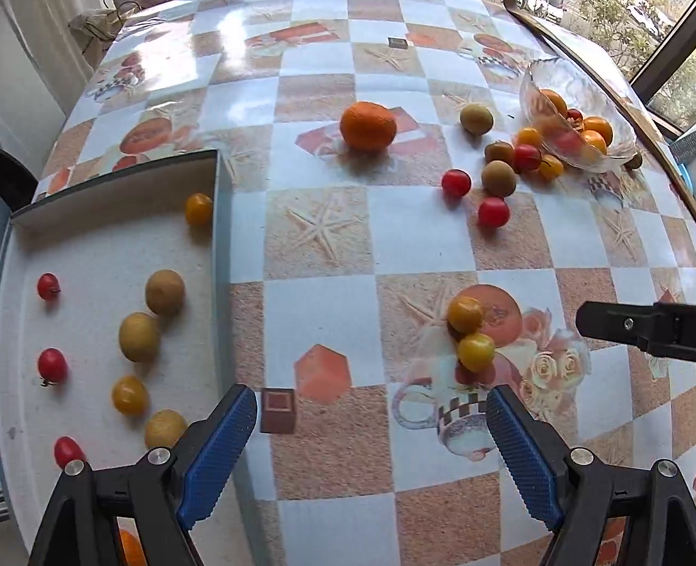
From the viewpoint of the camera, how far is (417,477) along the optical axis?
0.527 ft

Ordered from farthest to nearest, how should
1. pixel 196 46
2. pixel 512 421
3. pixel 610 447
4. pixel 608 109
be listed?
pixel 196 46, pixel 608 109, pixel 610 447, pixel 512 421

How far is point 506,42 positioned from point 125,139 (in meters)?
0.44

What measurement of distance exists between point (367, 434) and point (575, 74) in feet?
1.24

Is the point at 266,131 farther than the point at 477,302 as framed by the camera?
Yes

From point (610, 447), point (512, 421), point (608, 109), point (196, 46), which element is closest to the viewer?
point (512, 421)

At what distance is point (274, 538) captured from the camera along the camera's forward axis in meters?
0.14

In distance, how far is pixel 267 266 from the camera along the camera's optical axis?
0.642 ft

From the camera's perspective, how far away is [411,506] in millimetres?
155

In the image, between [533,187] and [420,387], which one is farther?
[533,187]

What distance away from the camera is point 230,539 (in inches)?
5.48

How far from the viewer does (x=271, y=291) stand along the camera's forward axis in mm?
191

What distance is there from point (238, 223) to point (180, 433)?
0.429 ft

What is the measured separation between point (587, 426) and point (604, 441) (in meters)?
0.03

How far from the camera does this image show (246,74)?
252 mm

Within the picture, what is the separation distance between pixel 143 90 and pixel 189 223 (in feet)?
0.66

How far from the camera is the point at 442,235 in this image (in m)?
0.21

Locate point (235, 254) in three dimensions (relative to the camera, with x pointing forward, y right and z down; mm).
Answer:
(197, -70, -18)

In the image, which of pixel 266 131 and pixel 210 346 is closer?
pixel 210 346

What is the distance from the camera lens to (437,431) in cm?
17.0

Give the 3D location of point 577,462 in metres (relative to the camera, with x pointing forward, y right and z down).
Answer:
(0.059, 0.057, 0.044)

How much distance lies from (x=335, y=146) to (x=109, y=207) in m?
0.18

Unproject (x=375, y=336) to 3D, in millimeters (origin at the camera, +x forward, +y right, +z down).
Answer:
(186, 15, 30)
